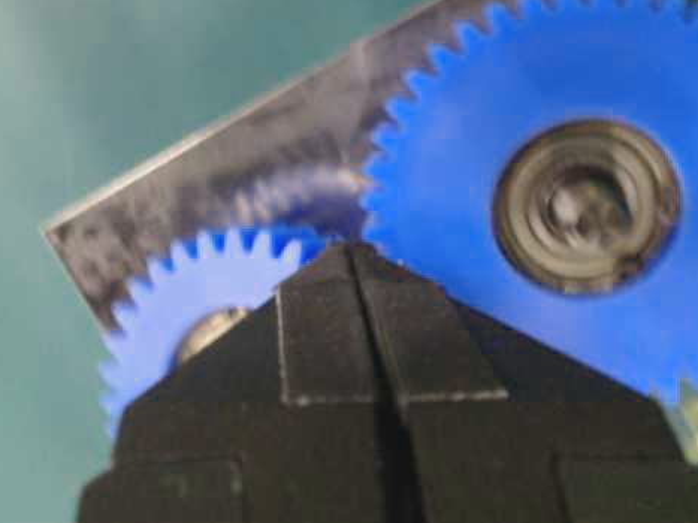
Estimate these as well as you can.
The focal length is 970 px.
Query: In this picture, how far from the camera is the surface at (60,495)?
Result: 27.4 cm
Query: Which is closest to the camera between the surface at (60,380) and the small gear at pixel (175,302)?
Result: the small gear at pixel (175,302)
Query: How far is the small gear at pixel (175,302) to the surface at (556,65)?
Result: 8.5 cm
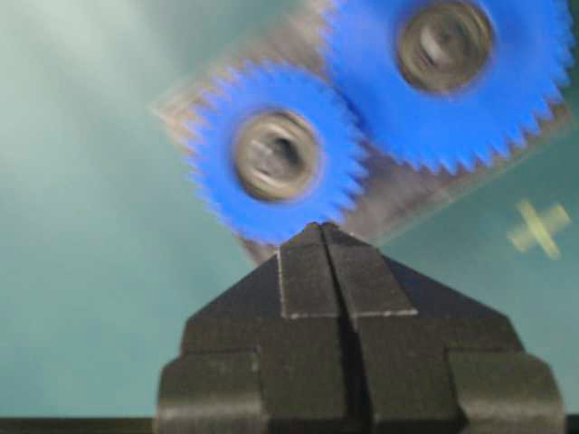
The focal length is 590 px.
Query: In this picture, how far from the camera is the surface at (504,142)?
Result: 20.2 cm
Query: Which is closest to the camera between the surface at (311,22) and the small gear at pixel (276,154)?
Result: the small gear at pixel (276,154)
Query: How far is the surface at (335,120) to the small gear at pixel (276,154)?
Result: 2.4 cm
